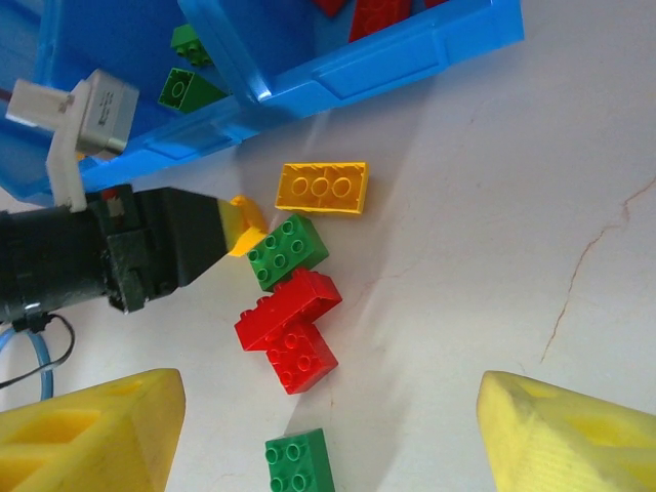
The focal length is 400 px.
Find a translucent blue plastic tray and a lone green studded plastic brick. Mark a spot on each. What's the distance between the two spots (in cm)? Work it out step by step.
Translucent blue plastic tray: pixel (410, 51), depth ≈ 21.8 cm
Lone green studded plastic brick: pixel (297, 451), depth ≈ 22.9 cm
Difference in the image plane ≈ 23.2 cm
Depth difference = 22.9 − 21.8 = 1.1 cm
Distance = √(difference in the image plane² + depth difference²) = √(23.2² + 1.1²) = 23.2 cm
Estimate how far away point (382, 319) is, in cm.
24.3
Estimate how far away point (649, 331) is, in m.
0.179
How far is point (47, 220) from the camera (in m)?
0.204
